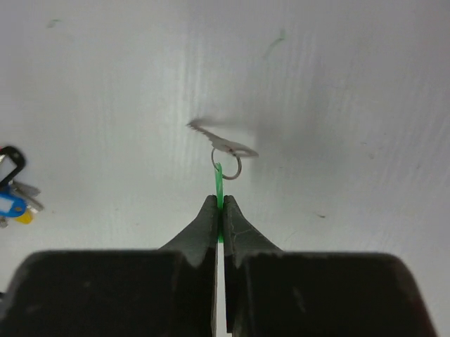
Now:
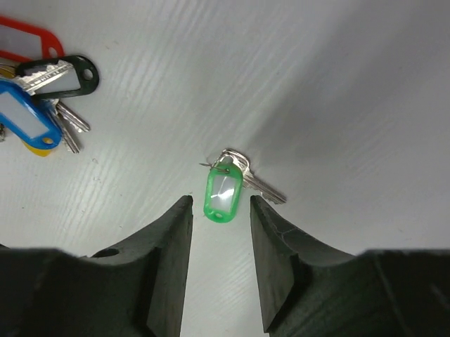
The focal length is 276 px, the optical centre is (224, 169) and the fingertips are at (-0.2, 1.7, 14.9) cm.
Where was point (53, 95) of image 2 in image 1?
[5, 178]
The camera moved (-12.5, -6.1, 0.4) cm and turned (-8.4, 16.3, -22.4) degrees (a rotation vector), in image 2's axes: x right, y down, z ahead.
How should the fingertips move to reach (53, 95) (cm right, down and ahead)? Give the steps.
In image 1: (5, 178)
Lens distortion: small
Corrected for the turn = (5, 178) rotated by (8.4, -16.3, 22.4) degrees = (-147, -3)
Disparity in x = -147 - 53 = -200 px
Pixels from centre = -147 - 224 = -371 px
Depth = (focal length * move right - pixels from centre * move ahead) / disparity = (276 * (-12.5) - (-371) * 0.4) / (-200) = (-3450 - (-148.4)) / (-200) = -3301.6 / (-200) = 16.5 cm
Right of the camera ≈ -10.4 cm
Down from the camera ≈ -4.5 cm
Offset = (right, down, depth) - fingertips = (-10.4, -4.5, 16.5) - (-0.2, 1.7, 14.9) = (-10.2, -6.2, 1.6) cm
Between the fingers? no
